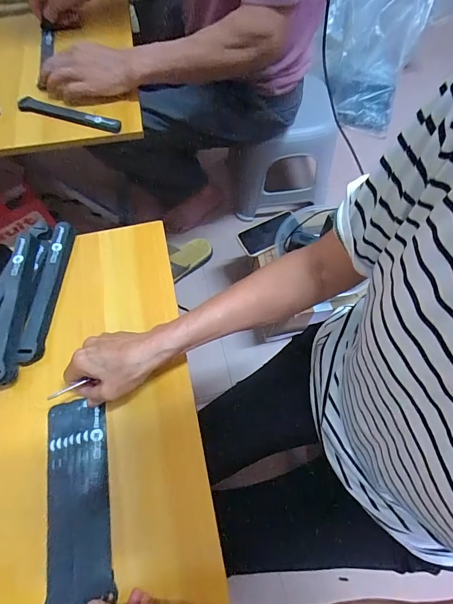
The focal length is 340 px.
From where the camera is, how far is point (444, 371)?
8.67 inches

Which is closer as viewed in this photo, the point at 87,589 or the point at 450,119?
the point at 450,119

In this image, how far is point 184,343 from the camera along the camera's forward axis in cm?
34.7

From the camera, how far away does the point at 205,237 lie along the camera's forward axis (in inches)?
43.44

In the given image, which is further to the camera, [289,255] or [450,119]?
[289,255]

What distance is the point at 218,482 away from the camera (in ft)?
1.561

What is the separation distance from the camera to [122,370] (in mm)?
335

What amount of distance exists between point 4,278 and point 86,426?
8.56 inches

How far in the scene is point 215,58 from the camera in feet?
1.799

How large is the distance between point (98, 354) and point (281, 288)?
206 mm

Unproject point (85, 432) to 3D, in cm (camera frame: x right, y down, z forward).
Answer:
(-15.8, 14.6, 37.7)

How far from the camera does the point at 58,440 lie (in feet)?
1.233

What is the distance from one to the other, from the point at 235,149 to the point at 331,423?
0.702 m

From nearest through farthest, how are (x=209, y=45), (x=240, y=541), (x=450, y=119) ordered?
(x=450, y=119)
(x=240, y=541)
(x=209, y=45)

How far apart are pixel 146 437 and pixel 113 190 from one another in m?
0.771

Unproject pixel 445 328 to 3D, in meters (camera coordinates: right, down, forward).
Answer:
(0.141, 0.017, 0.217)

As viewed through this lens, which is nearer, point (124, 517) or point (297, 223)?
point (124, 517)

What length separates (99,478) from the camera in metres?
0.367

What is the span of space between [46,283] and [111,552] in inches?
12.64

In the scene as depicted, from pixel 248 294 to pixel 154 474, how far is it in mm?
236

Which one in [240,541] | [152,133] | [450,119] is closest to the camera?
[450,119]

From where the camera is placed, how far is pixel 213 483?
1.556ft

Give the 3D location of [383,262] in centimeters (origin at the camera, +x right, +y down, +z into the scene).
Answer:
(13.1, -3.3, 28.2)
